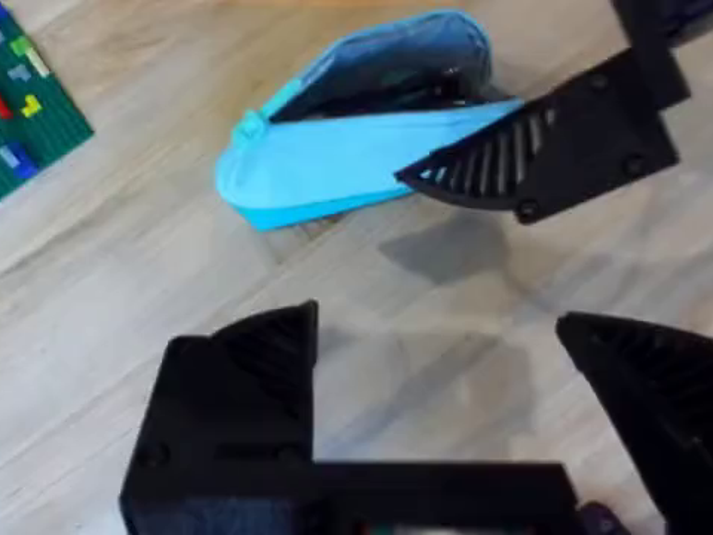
So how far away from us is the spot at pixel (400,448) in this picture (centimeters)? Roughly is fine. Number only. -> 42
Depth estimate for the spot at pixel (525,309), please. (Unit: centimeters) Roughly is fine. Number only. -> 44
Give the depth of the spot at pixel (495,89) relative to the camera. (Unit: centimeters) Roughly is fine. Number only. -> 48
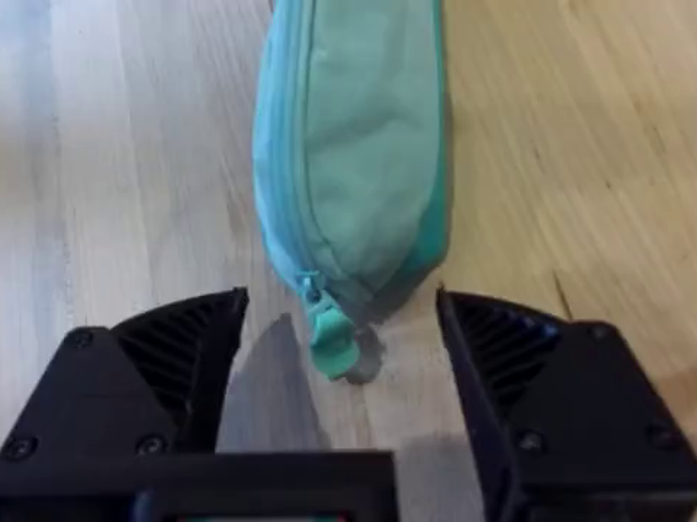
So how far away from us is the spot at pixel (424,216) in this picture (centimeters)? Roughly is fine. Number only. -> 21
Depth estimate for the spot at pixel (350,277), please. (Unit: centimeters) Roughly is fine. Number only. -> 18
Give the depth of the spot at pixel (192,123) relative to the camera. (Unit: centimeters) Roughly is fine. Number only. -> 28
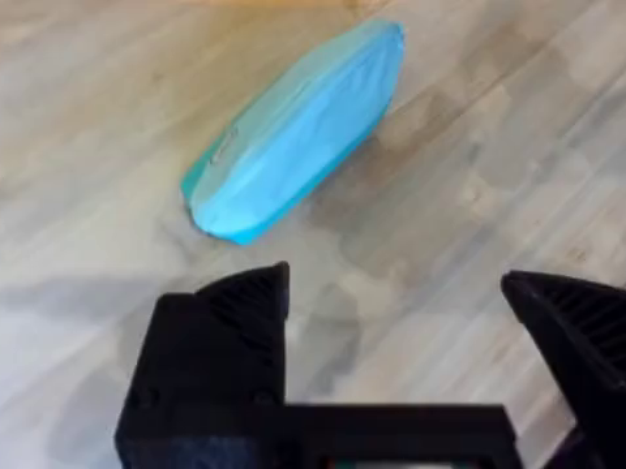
So how far away from us is the spot at pixel (570,253) in this picture (centimeters)? Roughly is fine. Number only. -> 52
Depth estimate for the spot at pixel (521,425), please. (Unit: centimeters) Roughly is fine. Number only. -> 47
Give the depth of the spot at pixel (76,47) relative to the camera. (Unit: centimeters) Roughly is fine. Number only. -> 38
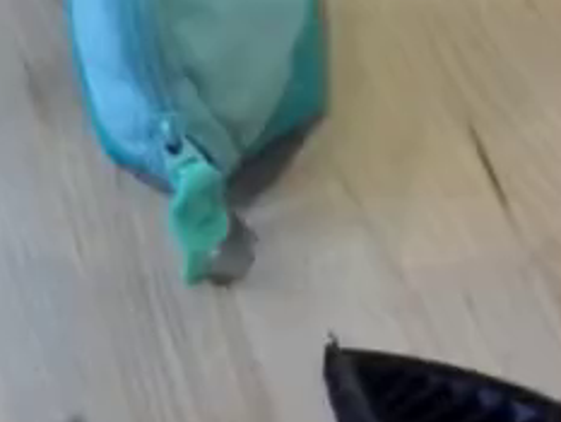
So how far away from us is the spot at pixel (217,353) in this picture (centimeters)? Roughly is fine. Number only. -> 29
Depth estimate for the spot at pixel (376,271), please. (Unit: centimeters) Roughly is fine. Number only. -> 29
Give the depth of the spot at pixel (449,37) relative to the camera. (Unit: centimeters) Roughly is fine. Number only. -> 31
